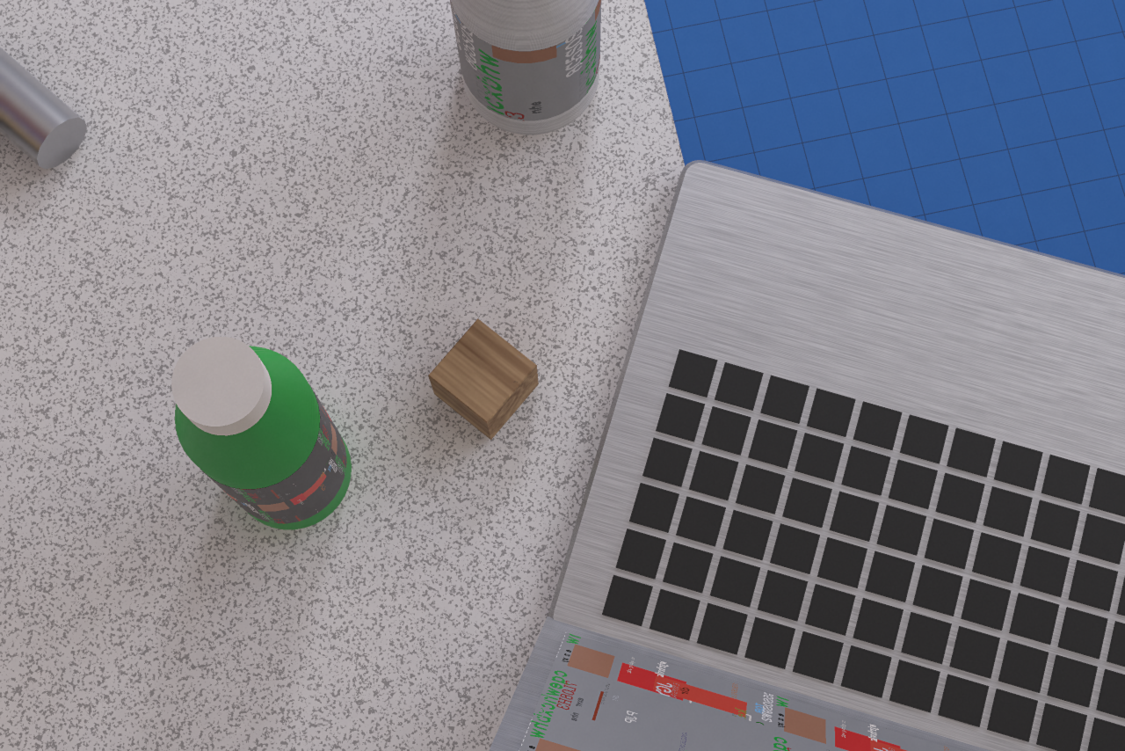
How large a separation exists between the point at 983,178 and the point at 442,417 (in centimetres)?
24.9

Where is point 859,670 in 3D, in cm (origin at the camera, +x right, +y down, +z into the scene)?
(11.3, 11.3, 63.6)

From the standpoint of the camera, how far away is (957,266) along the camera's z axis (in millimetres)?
678

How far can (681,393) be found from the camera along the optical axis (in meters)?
0.67

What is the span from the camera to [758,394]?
2.182 feet

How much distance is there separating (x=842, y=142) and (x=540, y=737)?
298 mm

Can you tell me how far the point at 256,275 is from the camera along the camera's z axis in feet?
2.28

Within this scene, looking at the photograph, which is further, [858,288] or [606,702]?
[858,288]

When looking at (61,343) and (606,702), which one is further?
(61,343)

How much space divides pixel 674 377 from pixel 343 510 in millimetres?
143

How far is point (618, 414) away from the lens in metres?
0.66

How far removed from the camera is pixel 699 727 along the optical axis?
1.914 feet

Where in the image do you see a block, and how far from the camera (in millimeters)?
(484, 379), 650 millimeters

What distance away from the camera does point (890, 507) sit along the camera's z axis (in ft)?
2.14

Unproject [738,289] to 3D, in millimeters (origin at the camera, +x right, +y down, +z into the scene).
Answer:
(72, -35, 677)

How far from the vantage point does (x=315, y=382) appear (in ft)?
2.24

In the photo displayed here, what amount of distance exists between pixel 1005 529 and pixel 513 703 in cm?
21.3

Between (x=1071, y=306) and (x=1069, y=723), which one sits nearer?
(x=1069, y=723)
